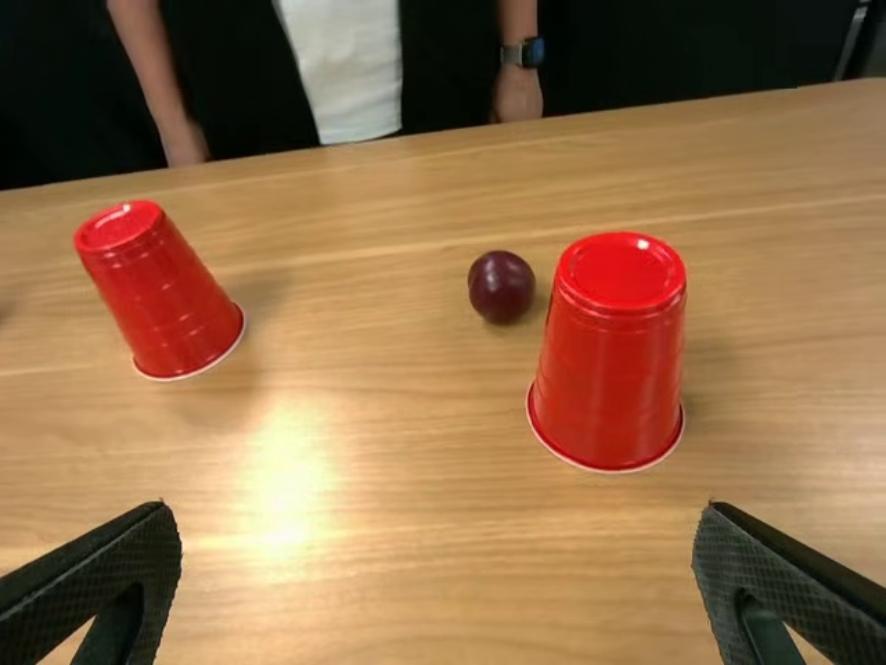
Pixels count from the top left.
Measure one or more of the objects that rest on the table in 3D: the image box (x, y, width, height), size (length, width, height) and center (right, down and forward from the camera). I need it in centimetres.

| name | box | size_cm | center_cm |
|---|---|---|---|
| red plastic cup | [527, 233, 160, 239] | [7.4, 7.3, 11.5] | [9.2, 1.9, 29.7] |
| dark purple ball | [468, 251, 68, 73] | [4.7, 3.8, 4.5] | [4.4, -2.8, 40.3] |

